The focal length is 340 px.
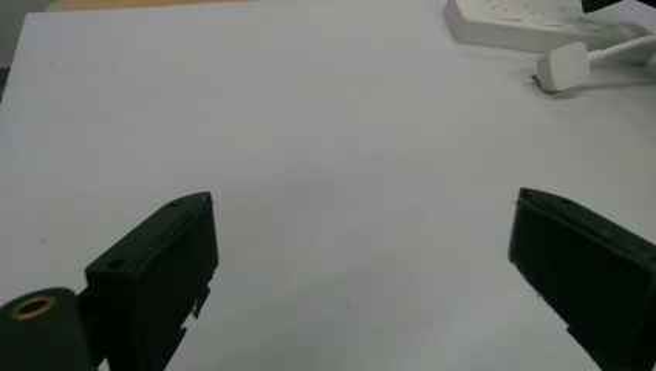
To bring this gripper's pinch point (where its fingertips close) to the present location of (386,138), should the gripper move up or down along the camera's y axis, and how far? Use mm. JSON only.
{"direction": "up", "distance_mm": 40}

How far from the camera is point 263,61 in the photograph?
29.6 cm

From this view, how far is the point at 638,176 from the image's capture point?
235 mm

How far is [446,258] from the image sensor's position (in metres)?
0.176

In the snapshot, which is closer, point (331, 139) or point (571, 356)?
point (571, 356)

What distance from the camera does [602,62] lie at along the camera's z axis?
0.361 metres

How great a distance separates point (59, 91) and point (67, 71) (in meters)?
0.028

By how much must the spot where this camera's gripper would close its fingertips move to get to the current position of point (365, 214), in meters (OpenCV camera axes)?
(0.012, 0.010, 0.078)

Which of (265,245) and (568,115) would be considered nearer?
(265,245)

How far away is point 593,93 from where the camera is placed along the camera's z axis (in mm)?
312

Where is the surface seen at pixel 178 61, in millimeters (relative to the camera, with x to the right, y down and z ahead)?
(-125, -105, 283)

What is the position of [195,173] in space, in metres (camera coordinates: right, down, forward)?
(-0.078, -0.007, 0.199)

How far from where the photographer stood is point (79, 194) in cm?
18.2

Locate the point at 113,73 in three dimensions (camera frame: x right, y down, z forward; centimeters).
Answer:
(-16.8, -8.8, 26.2)

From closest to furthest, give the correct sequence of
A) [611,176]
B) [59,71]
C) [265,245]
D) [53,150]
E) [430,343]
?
[430,343], [265,245], [53,150], [611,176], [59,71]

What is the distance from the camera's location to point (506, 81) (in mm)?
312

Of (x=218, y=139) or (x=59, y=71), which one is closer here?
(x=218, y=139)

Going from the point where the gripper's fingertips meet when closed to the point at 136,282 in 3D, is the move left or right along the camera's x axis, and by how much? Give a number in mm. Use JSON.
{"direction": "left", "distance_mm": 44}

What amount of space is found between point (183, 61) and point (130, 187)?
0.144m

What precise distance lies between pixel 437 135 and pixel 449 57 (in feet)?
0.435

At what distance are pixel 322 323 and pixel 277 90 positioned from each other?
185 mm

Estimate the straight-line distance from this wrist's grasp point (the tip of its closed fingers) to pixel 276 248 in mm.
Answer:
73

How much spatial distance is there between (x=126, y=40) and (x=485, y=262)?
1.104 ft

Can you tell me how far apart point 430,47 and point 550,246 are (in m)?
0.315

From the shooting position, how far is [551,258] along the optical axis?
0.258 ft

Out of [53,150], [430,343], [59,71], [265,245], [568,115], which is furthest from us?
[568,115]

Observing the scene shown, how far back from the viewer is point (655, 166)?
245 millimetres
